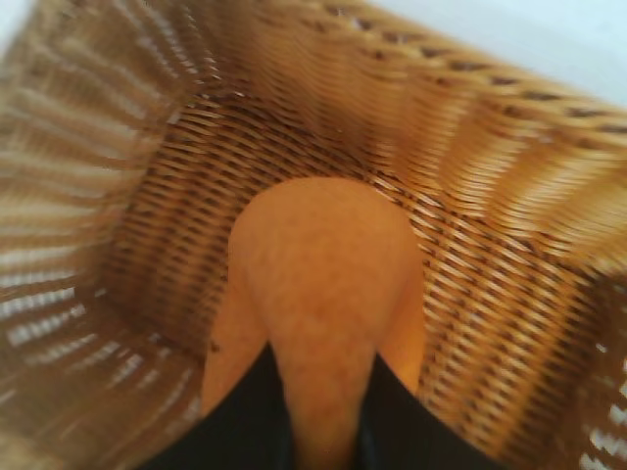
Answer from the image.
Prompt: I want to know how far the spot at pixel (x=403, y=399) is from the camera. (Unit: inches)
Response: 3

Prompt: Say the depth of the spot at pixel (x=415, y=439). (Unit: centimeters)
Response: 7

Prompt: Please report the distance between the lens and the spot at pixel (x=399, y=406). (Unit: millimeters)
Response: 81

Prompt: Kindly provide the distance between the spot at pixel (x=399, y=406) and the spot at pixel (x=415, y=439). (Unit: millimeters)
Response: 10

